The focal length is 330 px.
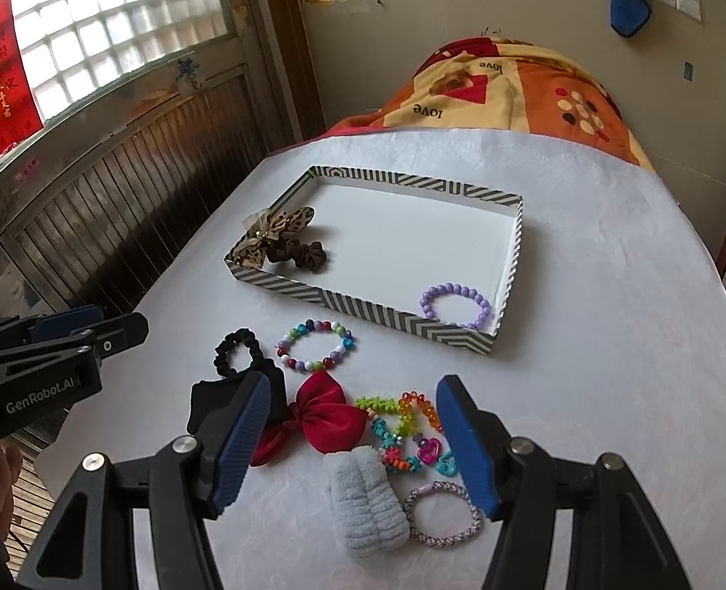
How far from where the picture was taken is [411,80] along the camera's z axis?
2.073 ft

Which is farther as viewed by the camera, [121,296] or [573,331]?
[121,296]

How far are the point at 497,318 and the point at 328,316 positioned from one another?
17.7 cm

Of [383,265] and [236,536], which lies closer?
[236,536]

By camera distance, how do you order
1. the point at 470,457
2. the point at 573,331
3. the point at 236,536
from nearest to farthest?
the point at 470,457, the point at 236,536, the point at 573,331

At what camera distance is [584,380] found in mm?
262

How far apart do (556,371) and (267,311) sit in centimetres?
31.8

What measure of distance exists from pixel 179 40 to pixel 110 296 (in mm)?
508

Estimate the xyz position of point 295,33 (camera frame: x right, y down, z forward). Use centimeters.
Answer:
(-17.2, -69.7, 66.6)

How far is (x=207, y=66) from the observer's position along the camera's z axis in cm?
50.7

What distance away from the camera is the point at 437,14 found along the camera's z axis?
0.558 m

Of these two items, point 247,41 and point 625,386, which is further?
point 247,41

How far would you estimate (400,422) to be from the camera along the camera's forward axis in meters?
0.260

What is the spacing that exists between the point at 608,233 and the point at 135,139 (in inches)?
30.53

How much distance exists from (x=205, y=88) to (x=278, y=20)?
305 millimetres

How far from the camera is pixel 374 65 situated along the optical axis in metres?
0.721

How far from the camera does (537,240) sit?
39.5cm

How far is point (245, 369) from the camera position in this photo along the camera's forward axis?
0.322 m

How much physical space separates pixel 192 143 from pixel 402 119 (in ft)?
1.365

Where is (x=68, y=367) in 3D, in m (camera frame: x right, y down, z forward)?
(-0.112, 0.028, 0.087)

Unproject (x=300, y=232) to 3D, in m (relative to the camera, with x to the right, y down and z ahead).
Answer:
(-0.088, -0.088, 0.457)

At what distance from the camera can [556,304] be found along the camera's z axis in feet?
1.067

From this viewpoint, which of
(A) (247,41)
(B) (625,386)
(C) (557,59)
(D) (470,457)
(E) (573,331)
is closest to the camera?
(D) (470,457)
